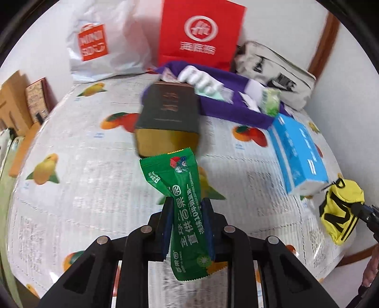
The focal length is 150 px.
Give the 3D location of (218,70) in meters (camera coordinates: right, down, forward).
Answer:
(0.094, -0.285, 0.365)

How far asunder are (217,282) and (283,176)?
20.7 centimetres

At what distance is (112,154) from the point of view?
0.198 meters

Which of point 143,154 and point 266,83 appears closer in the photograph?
point 143,154

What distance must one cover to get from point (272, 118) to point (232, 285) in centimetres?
31.4

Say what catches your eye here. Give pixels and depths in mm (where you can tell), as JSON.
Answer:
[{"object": "green snack packet", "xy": [186, 180], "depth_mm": 126}, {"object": "yellow pouch", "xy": [341, 210]}]

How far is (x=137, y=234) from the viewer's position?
0.073 m

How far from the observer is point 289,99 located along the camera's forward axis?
39.4 cm

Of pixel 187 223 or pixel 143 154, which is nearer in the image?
pixel 187 223

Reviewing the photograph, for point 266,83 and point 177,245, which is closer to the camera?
point 177,245

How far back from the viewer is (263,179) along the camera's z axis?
21.6cm

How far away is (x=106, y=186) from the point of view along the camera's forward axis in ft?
0.557

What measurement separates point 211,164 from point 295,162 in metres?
0.145

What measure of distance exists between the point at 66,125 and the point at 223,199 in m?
0.325

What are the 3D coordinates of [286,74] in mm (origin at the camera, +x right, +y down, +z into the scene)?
(343, -311, 339)

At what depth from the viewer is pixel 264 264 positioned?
0.055 metres

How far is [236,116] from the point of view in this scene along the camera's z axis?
0.271 metres

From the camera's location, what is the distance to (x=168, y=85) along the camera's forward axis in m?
0.209
